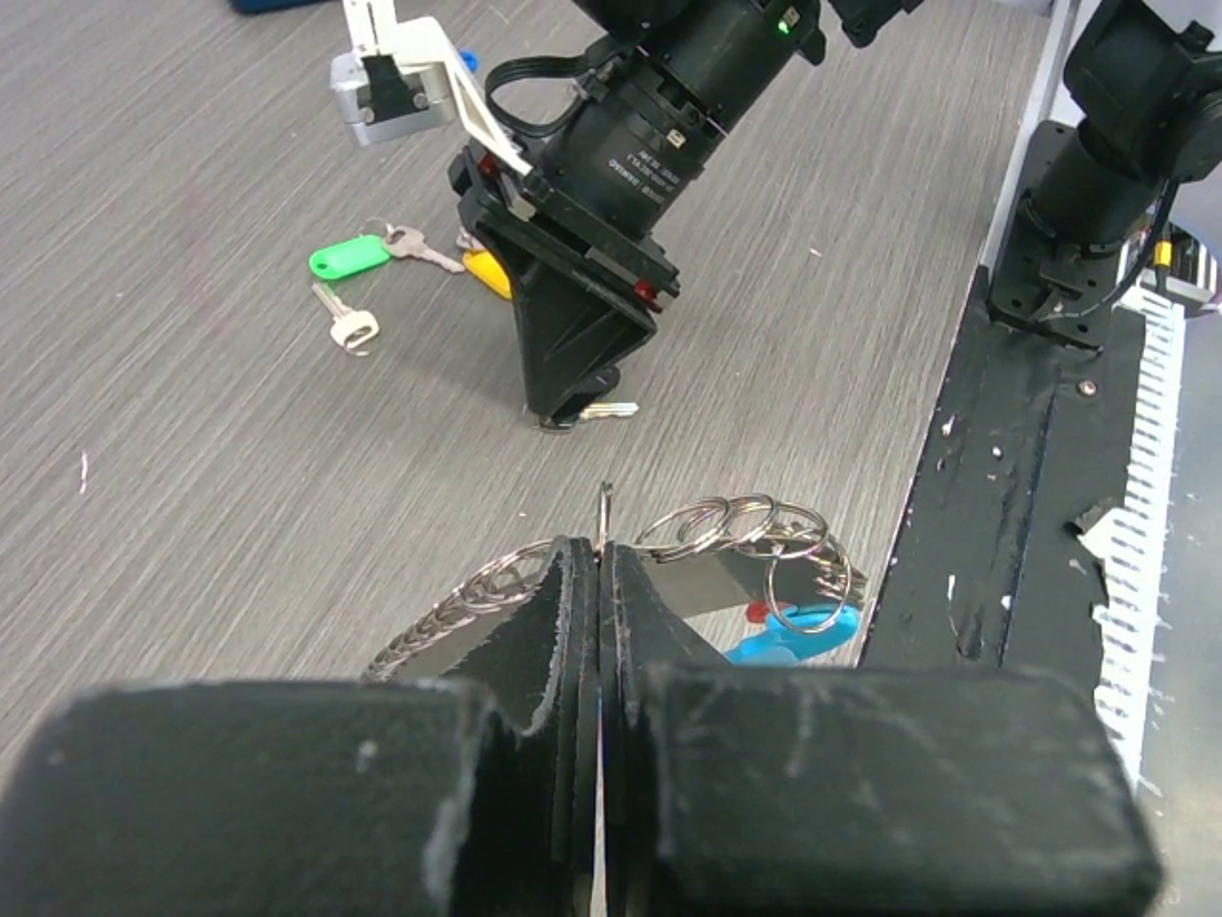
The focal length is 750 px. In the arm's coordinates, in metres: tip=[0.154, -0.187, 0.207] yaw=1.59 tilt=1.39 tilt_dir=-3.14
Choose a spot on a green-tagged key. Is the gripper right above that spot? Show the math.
Green-tagged key: pixel (348, 255)
Going straight down, the gripper lands at: (575, 730)
Offset right in the image ≈ -0.134 m
Offset up in the image ≈ 0.257 m
Image right, in the arm's axes = (cos(yaw), sin(yaw)) = (cos(1.59), sin(1.59)) = (-0.019, 1.000)
Image up, in the arm's axes = (-sin(yaw), cos(yaw)) = (-1.000, -0.019)
Move = offset right × image right + offset up × image up = -0.134 × (-0.019, 1.000) + 0.257 × (-1.000, -0.019) = (-0.254, -0.139) m
Goal = tip + move = (0.154, -0.187) + (-0.254, -0.139) = (-0.100, -0.326) m
Distance to move = √((-0.254)² + (-0.139)²) = 0.290 m
Lined up (within 0.02 m)? 0.290 ≥ 0.02, so no
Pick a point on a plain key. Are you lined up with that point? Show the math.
Plain key: pixel (346, 323)
Going straight down, the gripper lands at: (575, 730)
Offset right in the image ≈ -0.129 m
Offset up in the image ≈ 0.211 m
Image right, in the arm's axes = (cos(yaw), sin(yaw)) = (cos(1.59), sin(1.59)) = (-0.019, 1.000)
Image up, in the arm's axes = (-sin(yaw), cos(yaw)) = (-1.000, -0.019)
Move = offset right × image right + offset up × image up = -0.129 × (-0.019, 1.000) + 0.211 × (-1.000, -0.019) = (-0.209, -0.133) m
Goal = tip + move = (0.154, -0.187) + (-0.209, -0.133) = (-0.055, -0.320) m
Distance to move = √((-0.209)² + (-0.133)²) = 0.248 m
Lined up (within 0.02 m)? 0.248 ≥ 0.02, so no
